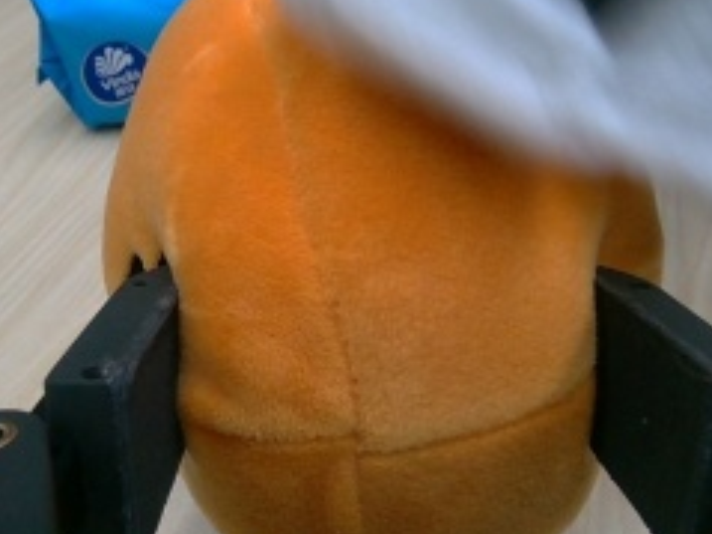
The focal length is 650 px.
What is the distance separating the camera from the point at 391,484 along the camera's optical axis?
80 mm

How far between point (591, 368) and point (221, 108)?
60mm

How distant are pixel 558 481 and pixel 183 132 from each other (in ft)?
0.22

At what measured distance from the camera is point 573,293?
0.276 feet

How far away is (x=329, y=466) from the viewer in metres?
0.08

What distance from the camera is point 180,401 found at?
84mm

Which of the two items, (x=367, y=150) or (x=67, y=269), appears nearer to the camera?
(x=367, y=150)

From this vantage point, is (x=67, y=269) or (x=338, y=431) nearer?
(x=338, y=431)

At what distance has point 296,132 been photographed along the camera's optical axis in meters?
0.08

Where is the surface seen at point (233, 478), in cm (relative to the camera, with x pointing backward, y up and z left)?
(-8.3, -2.7, 1.6)

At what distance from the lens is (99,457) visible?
0.07 m

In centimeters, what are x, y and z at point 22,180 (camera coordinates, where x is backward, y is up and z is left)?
(-29.2, 4.0, 15.5)

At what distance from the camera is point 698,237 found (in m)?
0.22

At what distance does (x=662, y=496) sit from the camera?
0.259 feet

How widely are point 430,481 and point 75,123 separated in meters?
0.30

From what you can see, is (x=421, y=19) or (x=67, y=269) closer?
(x=421, y=19)

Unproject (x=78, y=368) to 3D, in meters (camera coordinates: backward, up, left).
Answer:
(-0.069, -0.011, 0.030)

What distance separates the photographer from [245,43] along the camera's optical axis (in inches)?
3.08

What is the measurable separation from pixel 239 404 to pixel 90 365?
0.02 metres

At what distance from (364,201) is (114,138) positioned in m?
0.27

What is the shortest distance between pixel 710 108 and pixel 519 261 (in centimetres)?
3.1
